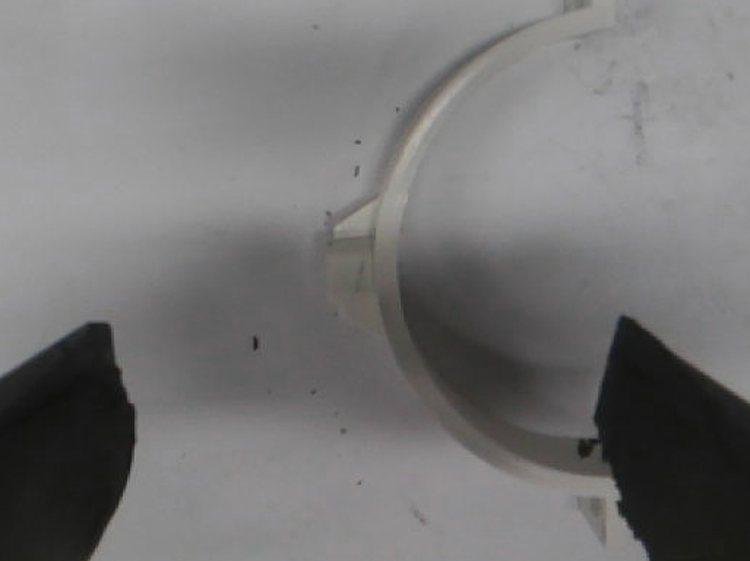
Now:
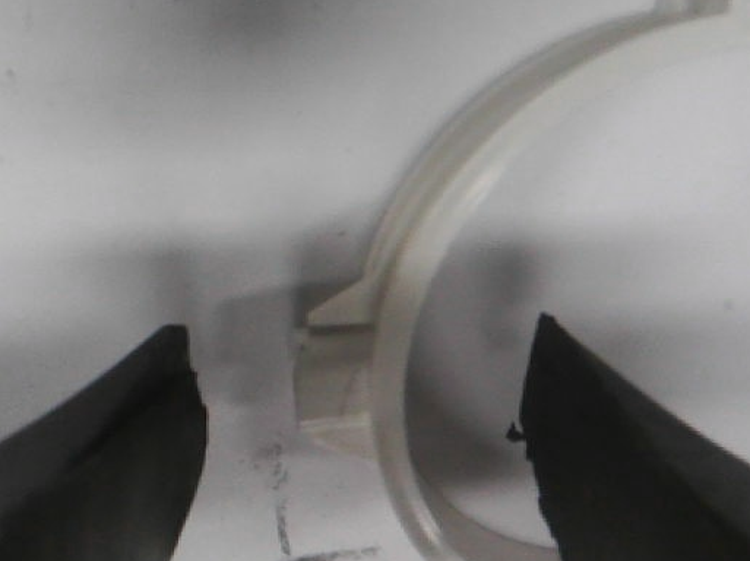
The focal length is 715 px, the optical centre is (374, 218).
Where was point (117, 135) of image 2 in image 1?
out of view
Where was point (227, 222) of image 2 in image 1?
out of view
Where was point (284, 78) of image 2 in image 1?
out of view
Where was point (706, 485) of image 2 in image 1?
on the gripper
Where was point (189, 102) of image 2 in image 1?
out of view
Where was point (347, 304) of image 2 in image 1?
moved
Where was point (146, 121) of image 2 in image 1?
out of view
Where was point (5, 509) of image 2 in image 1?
on the gripper
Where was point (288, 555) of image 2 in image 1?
out of view
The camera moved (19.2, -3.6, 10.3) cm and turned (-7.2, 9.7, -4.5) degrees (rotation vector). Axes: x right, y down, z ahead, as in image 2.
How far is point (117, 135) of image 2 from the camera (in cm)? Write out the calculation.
Match in image 1: out of view, so can't triangulate
Estimated depth: about 11.6 cm
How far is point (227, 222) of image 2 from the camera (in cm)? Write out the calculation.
Match in image 1: out of view, so can't triangulate
Estimated depth: about 12.3 cm
